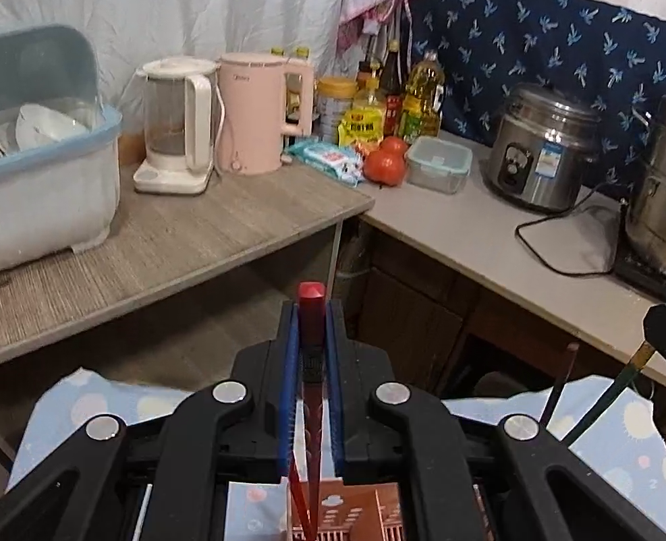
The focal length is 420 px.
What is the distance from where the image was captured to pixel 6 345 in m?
0.375

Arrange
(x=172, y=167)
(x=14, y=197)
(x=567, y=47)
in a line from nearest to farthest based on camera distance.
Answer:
(x=14, y=197), (x=172, y=167), (x=567, y=47)

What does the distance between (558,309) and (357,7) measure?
36.54 inches

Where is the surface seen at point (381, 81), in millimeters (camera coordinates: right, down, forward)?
(140, -516, 1055)

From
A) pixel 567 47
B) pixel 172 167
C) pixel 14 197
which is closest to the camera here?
pixel 14 197

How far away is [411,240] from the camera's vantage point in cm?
74.5

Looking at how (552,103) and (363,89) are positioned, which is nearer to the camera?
(552,103)

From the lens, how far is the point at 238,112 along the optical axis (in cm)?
73.1

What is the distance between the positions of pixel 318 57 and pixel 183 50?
422 millimetres

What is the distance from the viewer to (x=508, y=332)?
0.775 metres

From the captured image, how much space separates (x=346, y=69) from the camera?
44.25 inches

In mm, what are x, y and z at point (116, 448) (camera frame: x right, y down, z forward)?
(-37, 33, 62)

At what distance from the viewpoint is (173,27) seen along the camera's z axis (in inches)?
26.42

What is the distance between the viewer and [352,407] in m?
0.083

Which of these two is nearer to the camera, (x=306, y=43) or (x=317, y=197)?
(x=317, y=197)

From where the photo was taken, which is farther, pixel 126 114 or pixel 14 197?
pixel 126 114

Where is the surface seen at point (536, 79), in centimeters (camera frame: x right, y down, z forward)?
(58.9, -51.5, 98.3)

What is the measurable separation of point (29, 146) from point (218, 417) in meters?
0.606

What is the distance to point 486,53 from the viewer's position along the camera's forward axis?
105.4 centimetres

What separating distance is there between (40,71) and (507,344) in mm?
979

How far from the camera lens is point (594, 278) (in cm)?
69.2

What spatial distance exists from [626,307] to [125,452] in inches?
31.71

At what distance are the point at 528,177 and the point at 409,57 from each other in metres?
0.461
